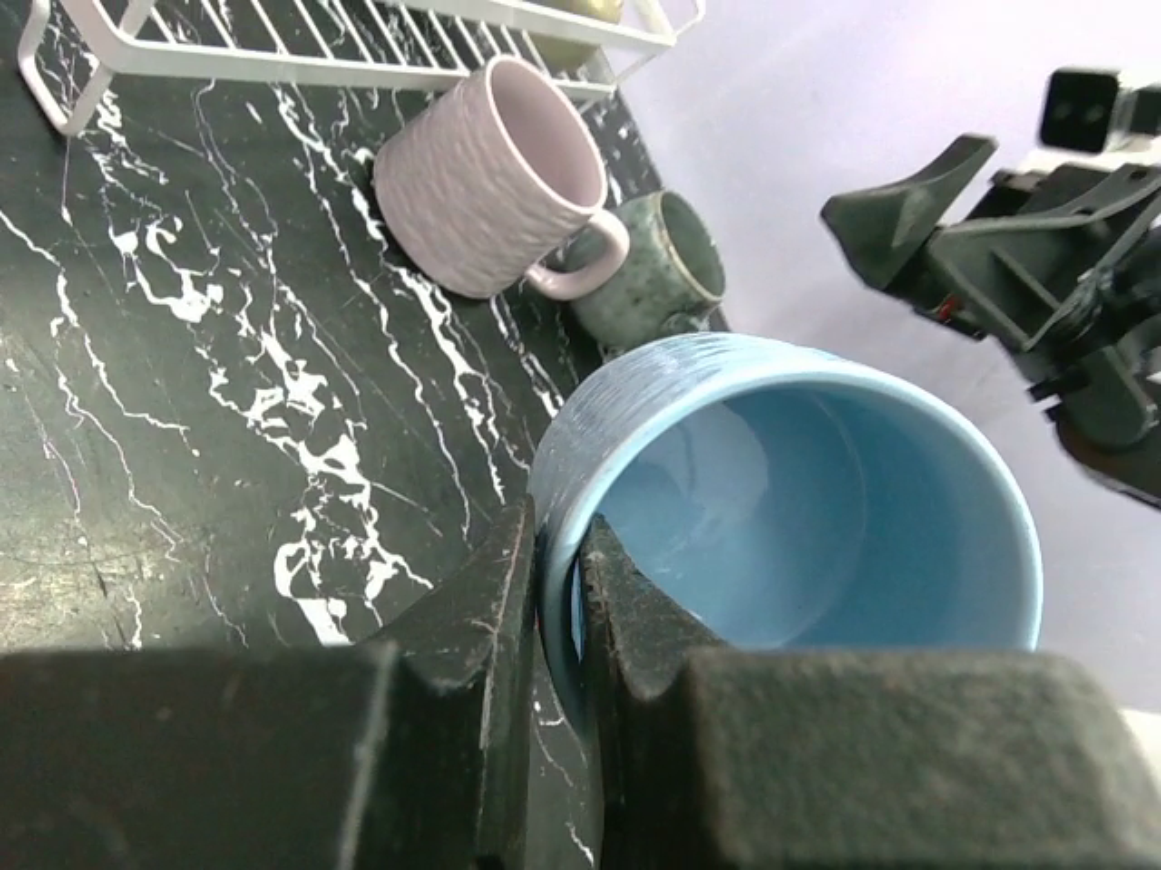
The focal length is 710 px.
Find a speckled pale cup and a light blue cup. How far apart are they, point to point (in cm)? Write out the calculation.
Speckled pale cup: pixel (490, 180), depth ≈ 33.6 cm
Light blue cup: pixel (800, 493), depth ≈ 19.2 cm
Difference across the image ≈ 17.0 cm
Depth difference = 33.6 - 19.2 = 14.4 cm
Total distance = sqrt(difference across the image^2 + depth difference^2) = sqrt(17.0^2 + 14.4^2) = 22.3 cm
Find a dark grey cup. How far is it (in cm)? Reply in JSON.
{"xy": [666, 289], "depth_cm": 42.9}
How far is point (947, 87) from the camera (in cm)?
59.9
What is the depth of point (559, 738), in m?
0.33
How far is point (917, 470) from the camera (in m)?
0.15
